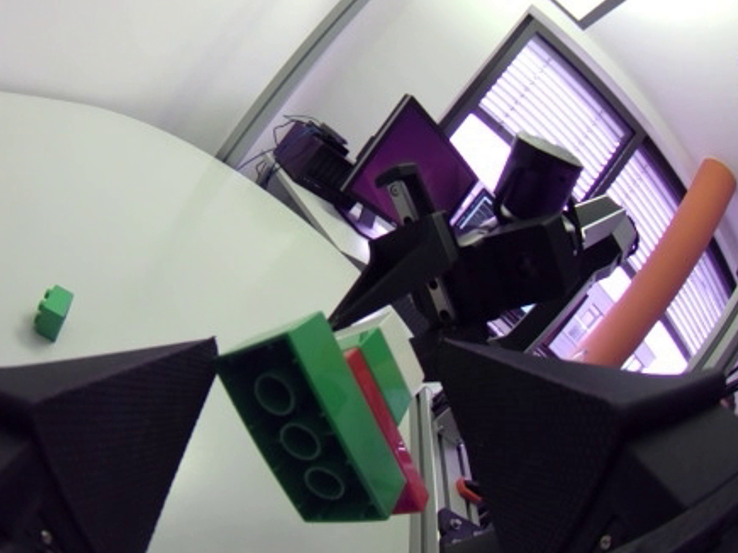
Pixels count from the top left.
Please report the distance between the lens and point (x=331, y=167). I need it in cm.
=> 149.1 cm
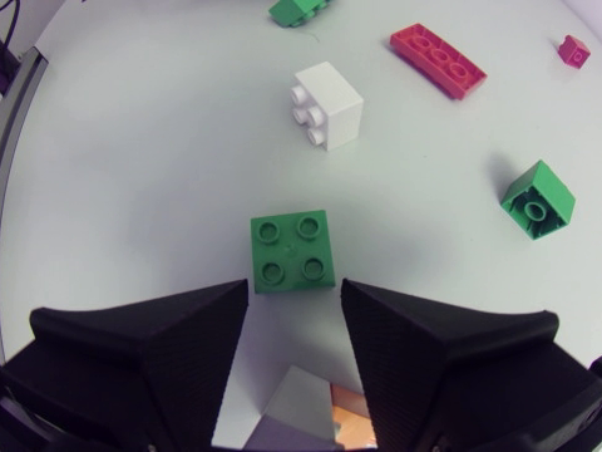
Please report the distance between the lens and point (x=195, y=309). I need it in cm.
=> 8.0 cm
